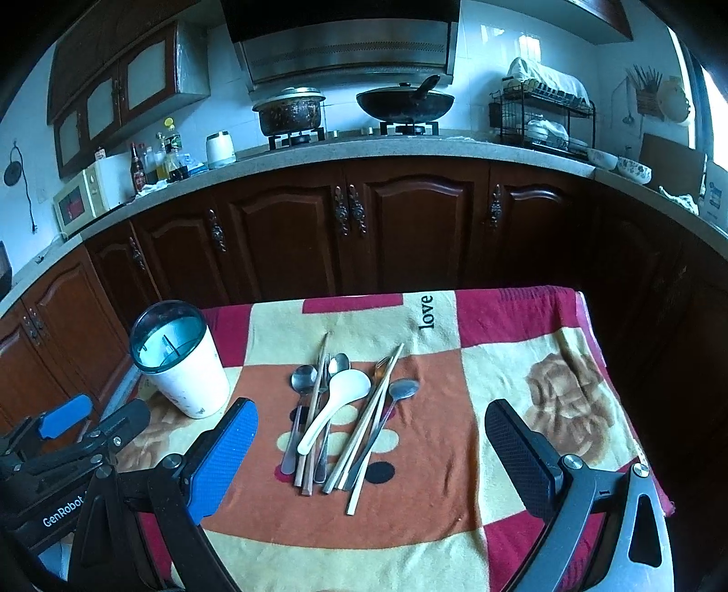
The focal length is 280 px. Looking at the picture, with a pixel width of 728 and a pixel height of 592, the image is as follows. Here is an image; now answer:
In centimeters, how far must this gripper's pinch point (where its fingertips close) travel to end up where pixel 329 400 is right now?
23.3

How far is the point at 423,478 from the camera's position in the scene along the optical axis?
0.269 meters

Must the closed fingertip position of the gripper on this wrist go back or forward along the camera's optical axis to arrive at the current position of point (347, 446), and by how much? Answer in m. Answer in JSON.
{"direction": "forward", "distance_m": 0.175}

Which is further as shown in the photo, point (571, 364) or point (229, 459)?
point (571, 364)

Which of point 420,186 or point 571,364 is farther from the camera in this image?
point 420,186

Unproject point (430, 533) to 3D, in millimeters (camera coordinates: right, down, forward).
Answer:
(64, 208, 218)

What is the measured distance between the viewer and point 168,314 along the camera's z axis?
13.44 inches

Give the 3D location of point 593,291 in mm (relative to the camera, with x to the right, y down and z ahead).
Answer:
(756, -108, 709)

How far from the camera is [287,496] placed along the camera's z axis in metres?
0.260

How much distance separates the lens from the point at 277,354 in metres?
0.430

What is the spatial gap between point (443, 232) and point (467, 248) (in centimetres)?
9.5

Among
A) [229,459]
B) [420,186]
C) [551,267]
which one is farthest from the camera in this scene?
[551,267]

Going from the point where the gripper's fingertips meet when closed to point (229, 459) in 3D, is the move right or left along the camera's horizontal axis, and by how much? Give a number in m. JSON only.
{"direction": "left", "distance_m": 0.051}

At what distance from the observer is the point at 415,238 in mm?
791

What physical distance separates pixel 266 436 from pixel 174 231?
0.816 metres

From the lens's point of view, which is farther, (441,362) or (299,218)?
(299,218)

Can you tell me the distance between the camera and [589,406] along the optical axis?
0.291 meters

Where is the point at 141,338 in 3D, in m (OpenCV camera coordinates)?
(-0.321, 0.021, 0.305)

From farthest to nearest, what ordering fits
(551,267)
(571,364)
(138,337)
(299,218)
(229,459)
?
(551,267) → (299,218) → (571,364) → (138,337) → (229,459)

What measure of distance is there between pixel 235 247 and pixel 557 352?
894 millimetres

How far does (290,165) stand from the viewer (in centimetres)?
63.8

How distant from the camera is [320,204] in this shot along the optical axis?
0.729 metres

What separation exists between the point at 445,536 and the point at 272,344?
0.367m

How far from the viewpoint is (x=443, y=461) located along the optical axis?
28.3 centimetres

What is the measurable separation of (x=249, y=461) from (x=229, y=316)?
26.2 centimetres

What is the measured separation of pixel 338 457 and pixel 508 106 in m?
1.385

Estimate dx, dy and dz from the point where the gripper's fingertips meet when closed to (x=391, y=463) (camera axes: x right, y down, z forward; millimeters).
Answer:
(27, 121, 160)
